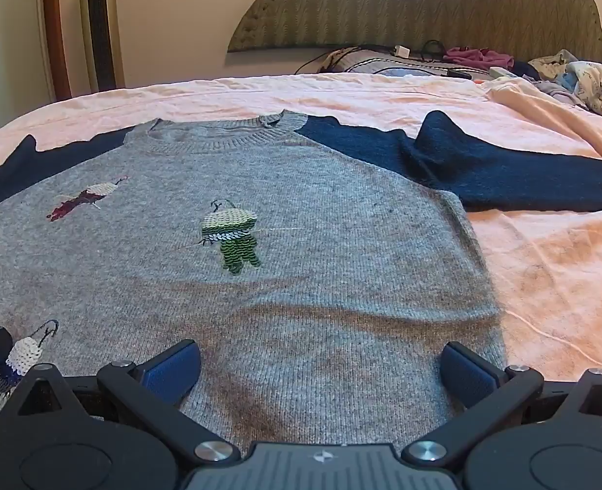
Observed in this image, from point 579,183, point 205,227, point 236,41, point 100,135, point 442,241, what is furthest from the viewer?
point 236,41

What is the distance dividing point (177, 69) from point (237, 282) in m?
1.37

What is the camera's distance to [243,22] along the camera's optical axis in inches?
45.80

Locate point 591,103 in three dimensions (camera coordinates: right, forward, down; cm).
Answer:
(89.4, 80.2, -45.7)

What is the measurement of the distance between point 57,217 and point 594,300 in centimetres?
36.4

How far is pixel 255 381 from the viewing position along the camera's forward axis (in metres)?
0.13

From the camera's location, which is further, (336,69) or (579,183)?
(336,69)

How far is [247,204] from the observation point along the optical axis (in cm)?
24.0

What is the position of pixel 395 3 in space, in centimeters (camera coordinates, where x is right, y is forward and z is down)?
(34.3, 113.7, -92.6)

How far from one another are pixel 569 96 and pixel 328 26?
0.88 m

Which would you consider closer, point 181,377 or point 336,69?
point 181,377

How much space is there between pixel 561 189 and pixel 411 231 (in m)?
0.16

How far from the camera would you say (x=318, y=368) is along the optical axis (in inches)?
5.31

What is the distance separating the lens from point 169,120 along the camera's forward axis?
404 mm

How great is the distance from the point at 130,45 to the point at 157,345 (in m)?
1.45

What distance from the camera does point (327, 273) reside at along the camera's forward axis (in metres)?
0.18

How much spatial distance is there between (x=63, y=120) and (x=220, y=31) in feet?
2.98

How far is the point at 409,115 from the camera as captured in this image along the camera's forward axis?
40.1cm

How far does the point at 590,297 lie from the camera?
5.97 inches

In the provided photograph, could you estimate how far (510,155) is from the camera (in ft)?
0.99

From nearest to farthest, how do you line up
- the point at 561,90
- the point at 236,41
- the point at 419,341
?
the point at 419,341, the point at 561,90, the point at 236,41

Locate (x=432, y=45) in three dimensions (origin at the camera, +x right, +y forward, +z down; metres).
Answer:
(0.513, 1.237, -0.808)

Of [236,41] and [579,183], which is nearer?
[579,183]
